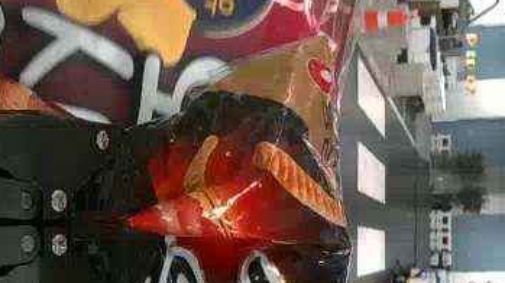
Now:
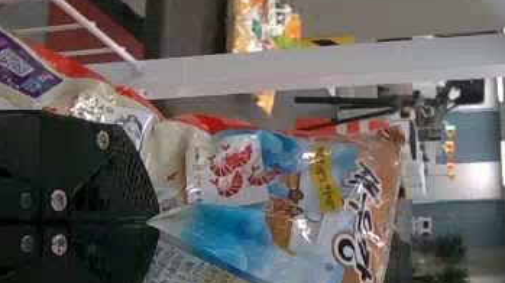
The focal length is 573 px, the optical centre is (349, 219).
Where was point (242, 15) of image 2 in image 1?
out of view
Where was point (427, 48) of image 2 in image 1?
out of view
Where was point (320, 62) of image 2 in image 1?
out of view
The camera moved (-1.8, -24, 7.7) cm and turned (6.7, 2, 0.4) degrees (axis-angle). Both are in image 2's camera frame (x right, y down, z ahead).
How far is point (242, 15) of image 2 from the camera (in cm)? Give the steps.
In image 1: out of view, so can't triangulate
Depth by eye ≈ 112.7 cm
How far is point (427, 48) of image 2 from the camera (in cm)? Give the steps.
In image 1: out of view, so can't triangulate
Depth by eye ≈ 26.3 cm
